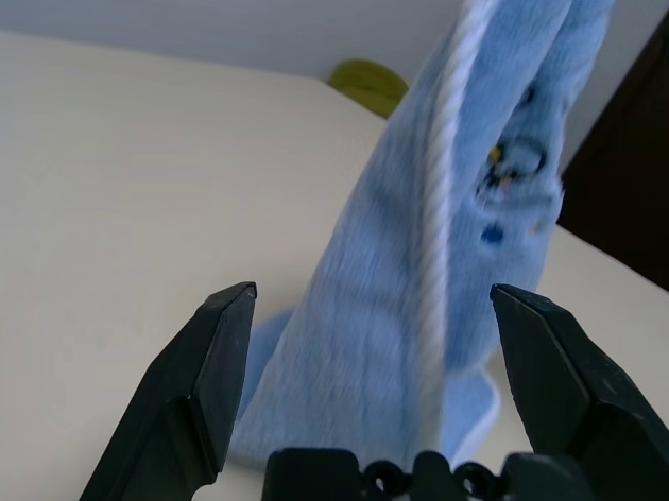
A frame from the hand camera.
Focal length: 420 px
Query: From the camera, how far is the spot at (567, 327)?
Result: 0.089 metres
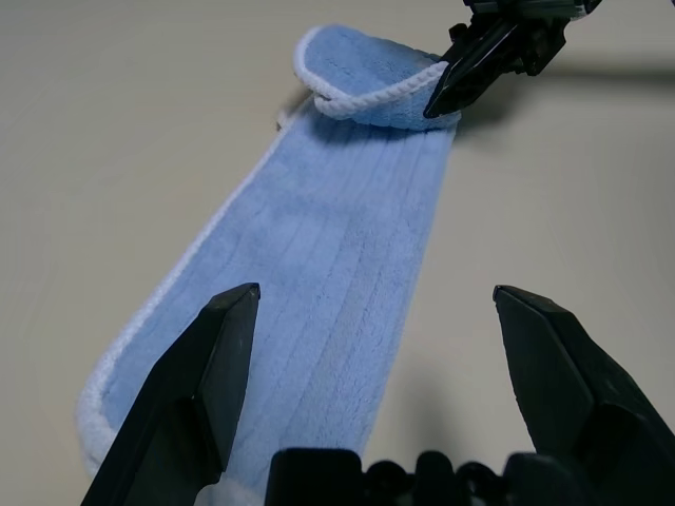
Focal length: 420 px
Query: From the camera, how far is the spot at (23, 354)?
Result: 0.184 metres
